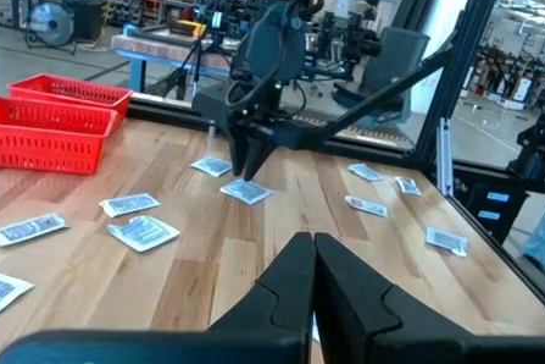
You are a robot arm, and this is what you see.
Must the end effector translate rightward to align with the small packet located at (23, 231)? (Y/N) N.
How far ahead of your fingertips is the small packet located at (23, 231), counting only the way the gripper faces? 23.8 cm.
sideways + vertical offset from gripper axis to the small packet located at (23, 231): 25.7 cm left, 11.1 cm down.
